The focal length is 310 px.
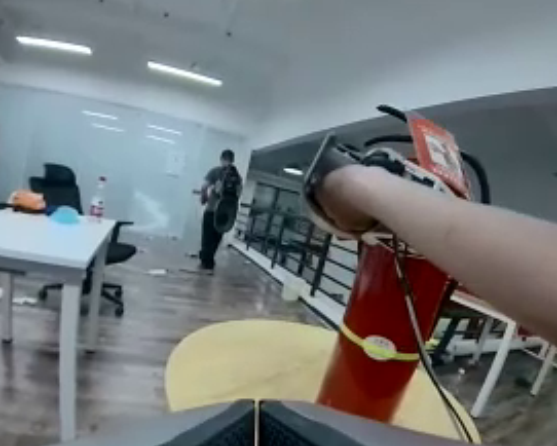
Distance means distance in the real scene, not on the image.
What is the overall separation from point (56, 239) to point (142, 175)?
4.943m

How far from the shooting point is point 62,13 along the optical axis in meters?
4.059

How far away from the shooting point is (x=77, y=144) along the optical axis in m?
4.965

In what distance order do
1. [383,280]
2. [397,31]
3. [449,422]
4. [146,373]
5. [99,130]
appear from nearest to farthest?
1. [383,280]
2. [449,422]
3. [146,373]
4. [397,31]
5. [99,130]

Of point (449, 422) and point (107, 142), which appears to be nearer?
point (449, 422)

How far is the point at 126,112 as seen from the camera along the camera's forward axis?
17.348ft

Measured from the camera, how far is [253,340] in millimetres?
682

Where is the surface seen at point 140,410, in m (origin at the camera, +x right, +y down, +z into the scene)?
(-0.630, 0.861, 1.205)

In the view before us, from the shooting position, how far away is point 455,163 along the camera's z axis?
38.3cm

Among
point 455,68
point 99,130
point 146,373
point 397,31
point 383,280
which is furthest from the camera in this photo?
point 99,130

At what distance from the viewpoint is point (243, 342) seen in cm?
65.6

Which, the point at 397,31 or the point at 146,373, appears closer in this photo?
the point at 146,373

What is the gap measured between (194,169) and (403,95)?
4.100m

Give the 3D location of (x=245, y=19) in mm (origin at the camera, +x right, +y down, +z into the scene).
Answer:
(-450, -3058, 4253)

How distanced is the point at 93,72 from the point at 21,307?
5.020m

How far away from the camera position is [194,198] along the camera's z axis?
19.030ft

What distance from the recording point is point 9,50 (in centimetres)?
432.0

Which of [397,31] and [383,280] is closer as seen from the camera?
[383,280]

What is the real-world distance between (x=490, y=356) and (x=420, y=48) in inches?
132.65

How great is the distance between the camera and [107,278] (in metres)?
2.780

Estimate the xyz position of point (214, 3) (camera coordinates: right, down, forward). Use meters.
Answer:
(-0.856, -3.161, 3.942)

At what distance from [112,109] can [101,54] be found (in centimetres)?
111.3

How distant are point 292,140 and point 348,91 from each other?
4.525 feet
